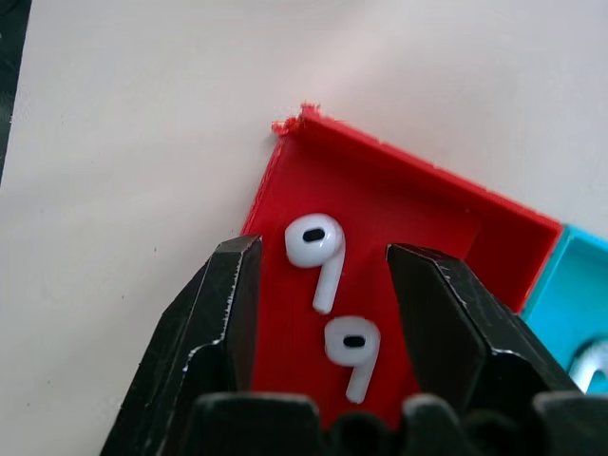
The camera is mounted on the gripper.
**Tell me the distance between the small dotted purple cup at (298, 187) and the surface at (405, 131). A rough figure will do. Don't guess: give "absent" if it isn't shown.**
absent

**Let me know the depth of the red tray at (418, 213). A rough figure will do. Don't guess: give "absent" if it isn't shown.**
116 millimeters

